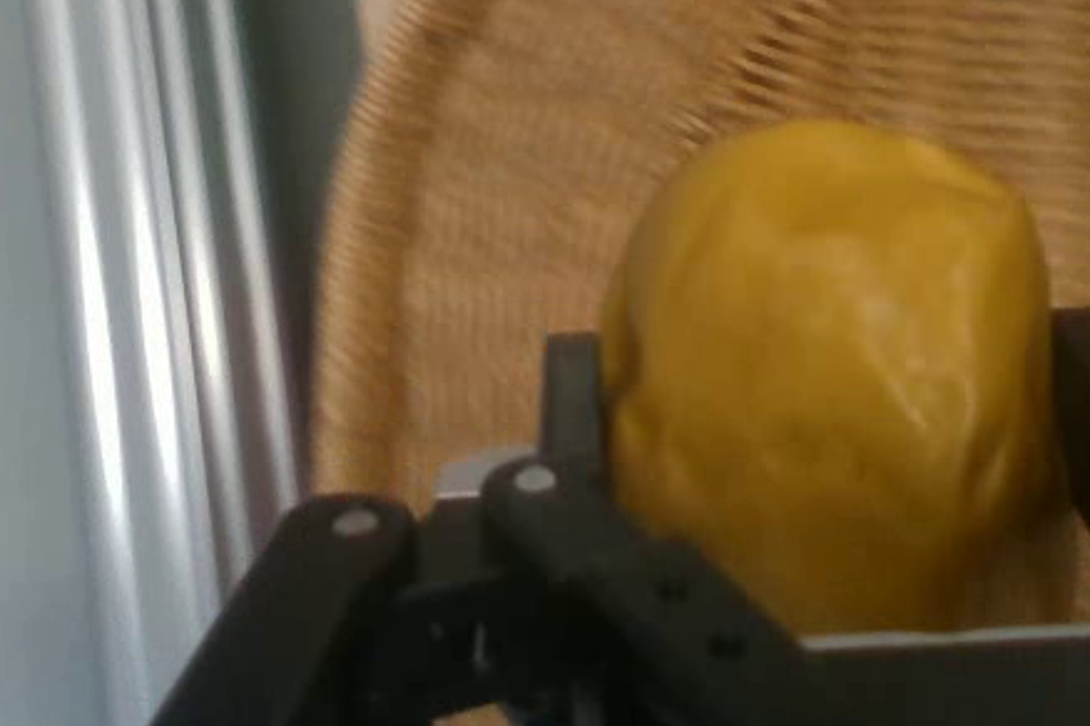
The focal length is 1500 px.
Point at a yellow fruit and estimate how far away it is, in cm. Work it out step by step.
Position in the image: (837, 369)
Edges: (609, 392), (1048, 363)
Apparent size = sqrt((1048 - 609)^2 + (392 - 363)^2) = 440 px
Actual size ≈ 4.7 cm
Distance = focal length * actual size / apparent size = 1500 * 4.7 / 440 = 16.0 cm
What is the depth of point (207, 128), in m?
0.636
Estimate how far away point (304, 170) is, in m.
0.679
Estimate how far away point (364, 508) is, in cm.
13.5
